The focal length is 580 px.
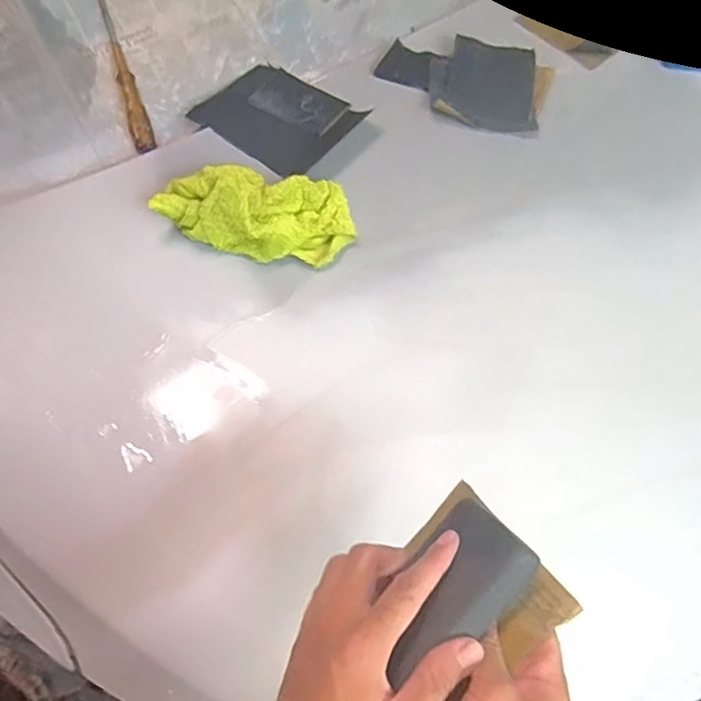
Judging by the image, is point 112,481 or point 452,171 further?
point 452,171

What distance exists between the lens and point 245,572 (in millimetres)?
522

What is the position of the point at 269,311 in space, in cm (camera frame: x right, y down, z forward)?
(-8.6, -4.1, 61.3)

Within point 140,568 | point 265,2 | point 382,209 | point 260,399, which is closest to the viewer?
point 140,568

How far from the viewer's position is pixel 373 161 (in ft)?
2.205

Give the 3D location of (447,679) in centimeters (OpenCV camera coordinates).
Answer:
(5.5, 18.5, 32.5)

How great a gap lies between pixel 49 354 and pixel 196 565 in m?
0.276

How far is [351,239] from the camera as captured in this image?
626 millimetres

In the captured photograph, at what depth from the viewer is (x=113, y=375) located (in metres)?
0.602

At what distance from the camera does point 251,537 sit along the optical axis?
1.751ft

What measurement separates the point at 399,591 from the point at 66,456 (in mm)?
413

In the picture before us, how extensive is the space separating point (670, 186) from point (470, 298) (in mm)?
296

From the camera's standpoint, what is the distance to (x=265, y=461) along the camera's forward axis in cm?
56.1

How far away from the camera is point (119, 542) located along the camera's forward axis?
0.536 m

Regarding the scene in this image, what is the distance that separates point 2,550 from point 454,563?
1.598 feet

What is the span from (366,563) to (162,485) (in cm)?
26.7

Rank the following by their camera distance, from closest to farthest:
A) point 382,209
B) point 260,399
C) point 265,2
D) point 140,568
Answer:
point 140,568 → point 260,399 → point 382,209 → point 265,2

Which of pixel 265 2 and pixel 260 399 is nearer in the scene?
pixel 260 399

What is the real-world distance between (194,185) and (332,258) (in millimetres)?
160

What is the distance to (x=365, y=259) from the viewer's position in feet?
2.096

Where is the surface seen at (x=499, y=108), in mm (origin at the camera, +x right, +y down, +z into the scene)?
(184, -298, 711)

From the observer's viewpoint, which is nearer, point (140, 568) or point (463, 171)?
point (140, 568)

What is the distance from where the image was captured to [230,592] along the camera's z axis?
515 millimetres
